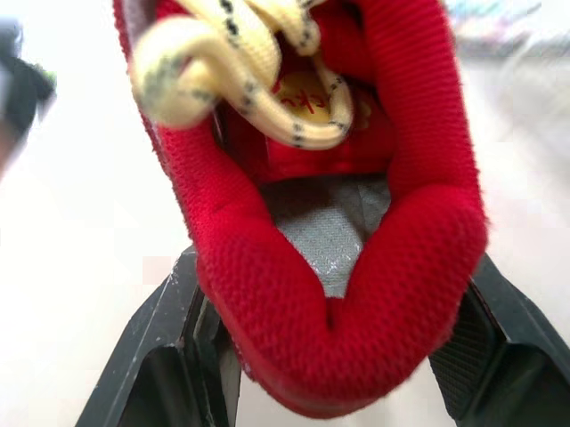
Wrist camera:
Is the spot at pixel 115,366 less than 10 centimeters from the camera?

Yes

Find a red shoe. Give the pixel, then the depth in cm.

355,293, 6 centimeters

